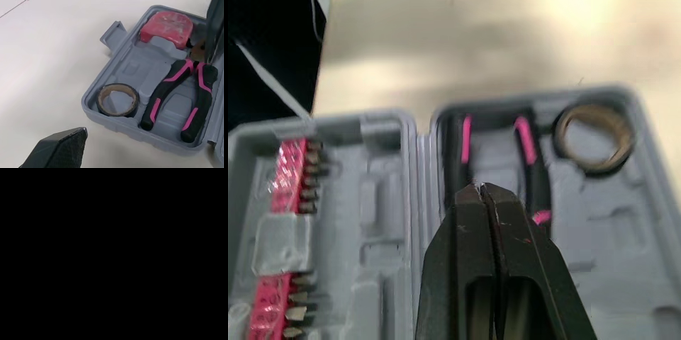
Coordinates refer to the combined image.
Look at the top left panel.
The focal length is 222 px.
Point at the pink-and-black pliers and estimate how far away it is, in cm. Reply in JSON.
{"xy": [204, 97], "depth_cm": 21.6}
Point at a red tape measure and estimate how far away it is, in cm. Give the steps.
Position in the image: (165, 26)
Opposite edges: (144, 24), (191, 33)
Size in pixels = sqrt((191 - 144)^2 + (33 - 24)^2) = 48 px
Actual size ≈ 6.1 cm
Depth = focal length * actual size / size in pixels = 222 * 6.1 / 48 = 28.2 cm
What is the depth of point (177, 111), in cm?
22.2
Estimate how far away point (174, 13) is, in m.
0.300
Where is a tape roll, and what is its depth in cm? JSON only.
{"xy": [118, 98], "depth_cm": 22.4}
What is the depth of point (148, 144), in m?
0.203
